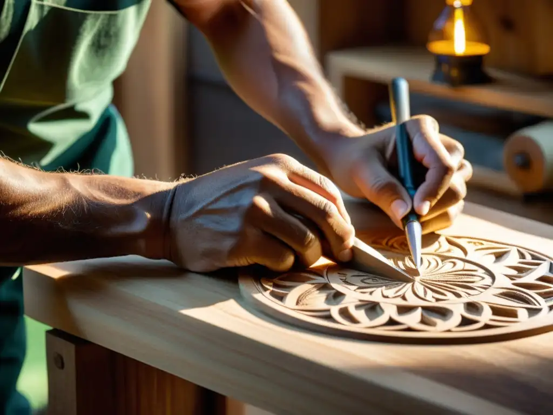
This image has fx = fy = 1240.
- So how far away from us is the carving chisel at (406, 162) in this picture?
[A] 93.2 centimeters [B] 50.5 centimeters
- [A] 93.2 centimeters
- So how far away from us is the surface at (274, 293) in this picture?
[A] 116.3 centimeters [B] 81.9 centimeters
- [B] 81.9 centimeters
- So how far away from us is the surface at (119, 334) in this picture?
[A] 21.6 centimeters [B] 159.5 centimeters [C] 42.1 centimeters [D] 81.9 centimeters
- [D] 81.9 centimeters
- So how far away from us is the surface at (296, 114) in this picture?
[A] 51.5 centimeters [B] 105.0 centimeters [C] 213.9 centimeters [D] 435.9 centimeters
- [B] 105.0 centimeters
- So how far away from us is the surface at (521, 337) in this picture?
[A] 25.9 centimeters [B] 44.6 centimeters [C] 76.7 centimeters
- [C] 76.7 centimeters
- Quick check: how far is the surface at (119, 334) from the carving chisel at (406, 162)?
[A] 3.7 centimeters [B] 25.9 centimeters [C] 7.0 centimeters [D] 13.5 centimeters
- [B] 25.9 centimeters
